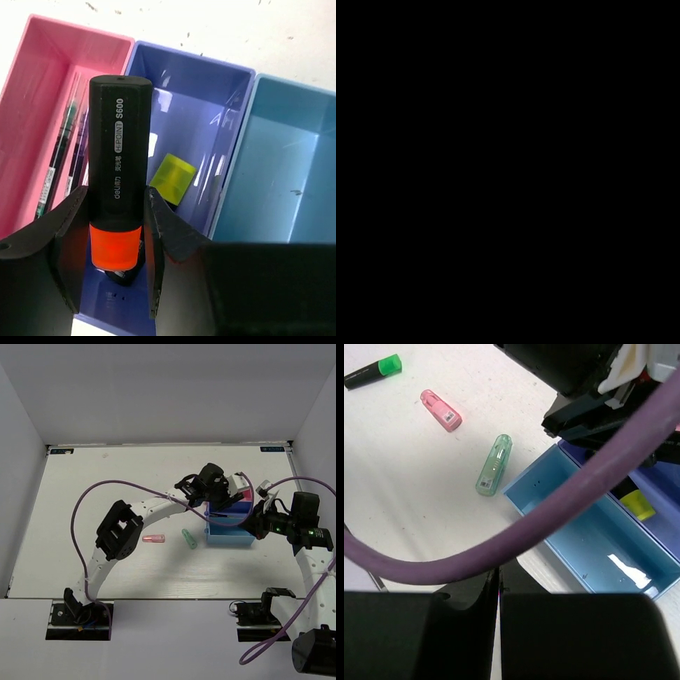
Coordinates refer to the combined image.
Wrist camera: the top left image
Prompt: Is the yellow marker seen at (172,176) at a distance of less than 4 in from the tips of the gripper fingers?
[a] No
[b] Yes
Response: [b]

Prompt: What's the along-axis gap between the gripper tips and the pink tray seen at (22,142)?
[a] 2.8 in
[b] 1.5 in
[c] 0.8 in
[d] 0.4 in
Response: [a]

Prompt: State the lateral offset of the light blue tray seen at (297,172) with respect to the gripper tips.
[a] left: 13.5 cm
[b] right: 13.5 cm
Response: [b]

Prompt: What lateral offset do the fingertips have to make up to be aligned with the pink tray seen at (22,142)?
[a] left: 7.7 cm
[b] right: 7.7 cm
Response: [a]

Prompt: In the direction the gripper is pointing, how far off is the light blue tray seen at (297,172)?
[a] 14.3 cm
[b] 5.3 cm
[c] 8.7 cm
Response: [b]

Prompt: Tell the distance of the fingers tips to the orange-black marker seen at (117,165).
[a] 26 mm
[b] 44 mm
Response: [a]

